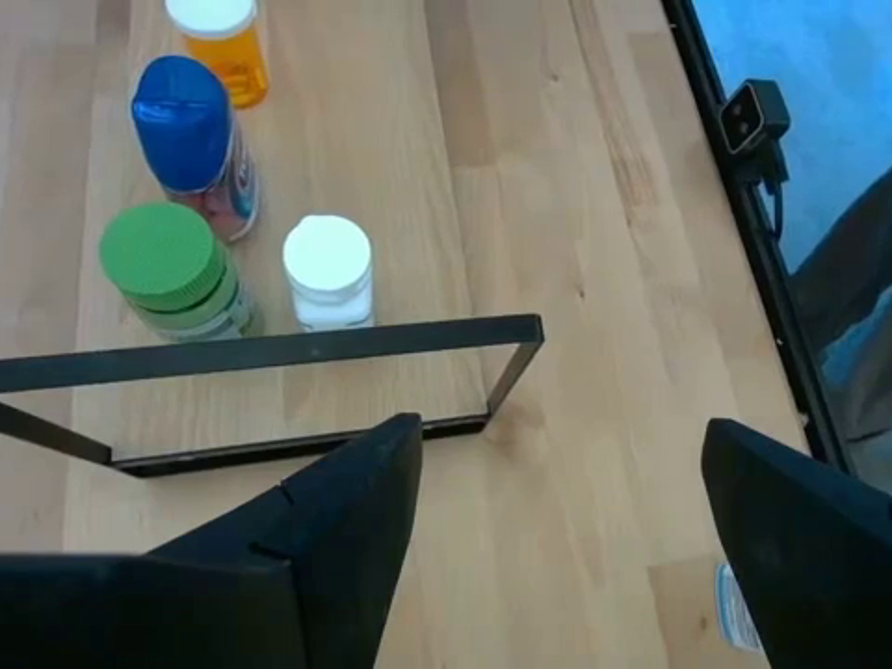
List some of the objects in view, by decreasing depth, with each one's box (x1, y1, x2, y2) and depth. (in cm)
1. black metal frame: [662, 0, 853, 474]; 47.8 cm
2. small black camera: [721, 80, 790, 156]; 46.7 cm
3. orange pill bottle: [165, 0, 268, 108]; 33.3 cm
4. blue-capped bottle: [132, 56, 258, 242]; 27.8 cm
5. white bottle: [282, 216, 374, 331]; 27.6 cm
6. green-capped bottle: [100, 203, 258, 342]; 24.9 cm

